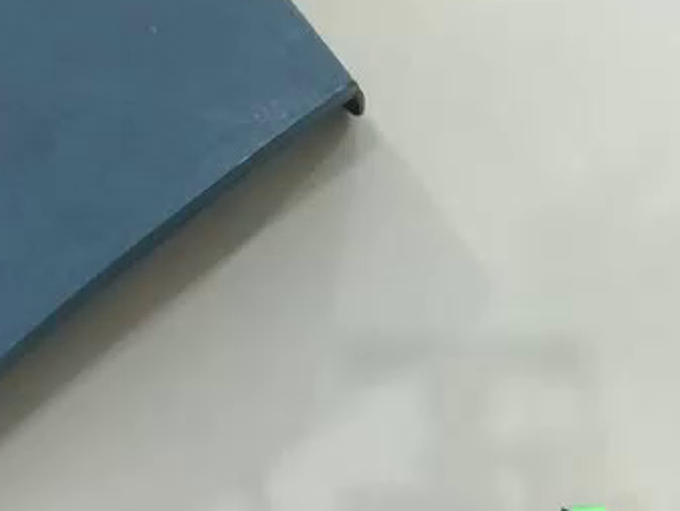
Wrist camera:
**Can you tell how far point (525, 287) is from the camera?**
0.245 metres

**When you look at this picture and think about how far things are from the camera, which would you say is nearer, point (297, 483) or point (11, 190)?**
point (11, 190)

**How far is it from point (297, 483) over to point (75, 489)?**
0.089 metres

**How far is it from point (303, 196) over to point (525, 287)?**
0.085 metres

